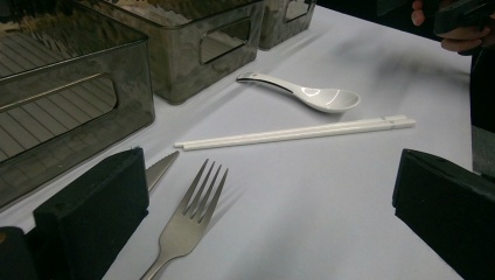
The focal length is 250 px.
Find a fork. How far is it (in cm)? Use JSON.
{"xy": [185, 230], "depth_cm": 16.1}
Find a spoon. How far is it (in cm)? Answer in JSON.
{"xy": [332, 100], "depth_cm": 27.6}
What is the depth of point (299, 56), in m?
0.360
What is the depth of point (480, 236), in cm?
6.0
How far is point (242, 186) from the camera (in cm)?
19.2
